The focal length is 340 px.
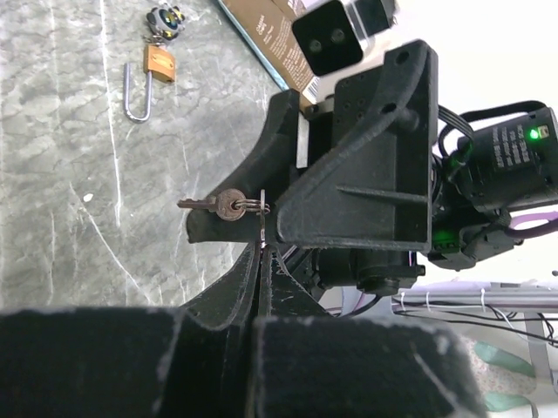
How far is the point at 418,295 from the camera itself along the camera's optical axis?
2.491ft

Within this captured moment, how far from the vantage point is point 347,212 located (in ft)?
0.456

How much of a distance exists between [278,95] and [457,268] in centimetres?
20.9

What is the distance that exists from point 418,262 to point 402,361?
42.5cm

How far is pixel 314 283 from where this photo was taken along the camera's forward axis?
492mm

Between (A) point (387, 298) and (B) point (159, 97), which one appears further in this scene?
(A) point (387, 298)

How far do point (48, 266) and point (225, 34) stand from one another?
0.342 metres

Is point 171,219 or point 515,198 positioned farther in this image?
point 171,219

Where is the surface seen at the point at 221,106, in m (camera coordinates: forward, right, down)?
(0.405, -0.067, -0.124)

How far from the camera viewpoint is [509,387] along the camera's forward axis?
0.690m

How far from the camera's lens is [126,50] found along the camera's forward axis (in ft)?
1.016

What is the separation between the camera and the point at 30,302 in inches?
8.70

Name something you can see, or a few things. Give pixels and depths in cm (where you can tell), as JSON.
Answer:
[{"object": "key", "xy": [216, 206], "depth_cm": 15.4}, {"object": "ring", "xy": [254, 206]}]

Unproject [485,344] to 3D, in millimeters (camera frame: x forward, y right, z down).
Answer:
(709, 435, 280)

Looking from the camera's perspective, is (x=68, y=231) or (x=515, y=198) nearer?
(x=515, y=198)

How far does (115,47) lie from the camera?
0.984 feet

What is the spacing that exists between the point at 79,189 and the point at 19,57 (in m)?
0.098

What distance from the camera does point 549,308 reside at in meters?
0.635
